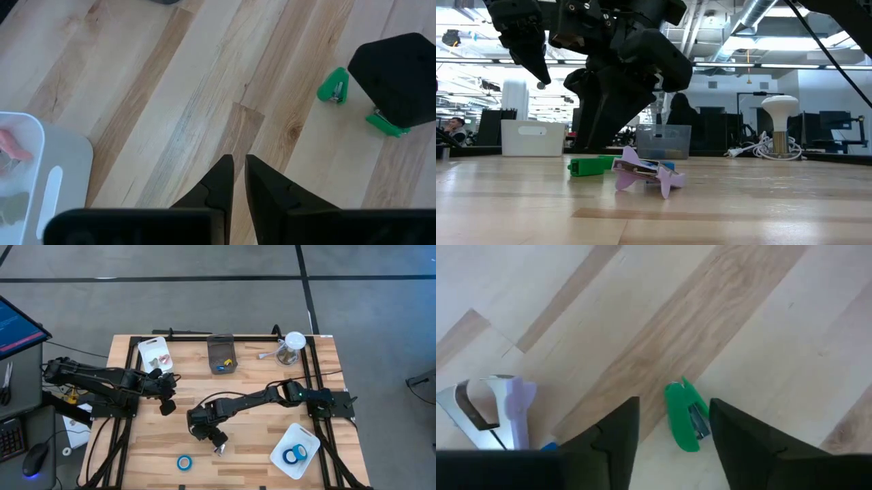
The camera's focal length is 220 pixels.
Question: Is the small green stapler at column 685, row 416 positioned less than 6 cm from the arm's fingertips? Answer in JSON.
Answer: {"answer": true}

